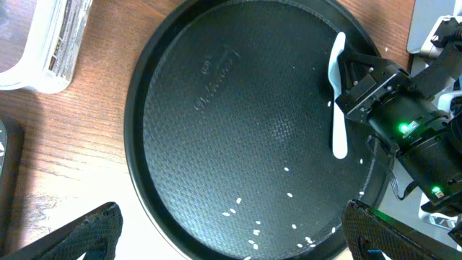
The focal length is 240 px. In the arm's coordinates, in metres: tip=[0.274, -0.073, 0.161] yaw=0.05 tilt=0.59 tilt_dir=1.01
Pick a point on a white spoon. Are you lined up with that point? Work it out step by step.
White spoon: pixel (339, 131)
Going straight down, the gripper lands at: (176, 164)
Error right in the picture ~ 0.218 m
Error up in the picture ~ 0.039 m
Picture right, in the arm's axes = (cos(yaw), sin(yaw)) = (cos(0.05), sin(0.05)) = (0.999, 0.050)
Picture up, in the arm's axes = (-sin(yaw), cos(yaw)) = (-0.050, 0.999)
Move = error right * picture right + error up * picture up = 0.218 * (0.999, 0.050) + 0.039 * (-0.050, 0.999) = (0.216, 0.050) m
Target = tip + move = (0.274, -0.073) + (0.216, 0.050) = (0.490, -0.023) m
Length of the move = sqrt(0.216**2 + 0.050**2) = 0.222 m
Lined up (within 0.02 m)? 0.222 >= 0.02, so no
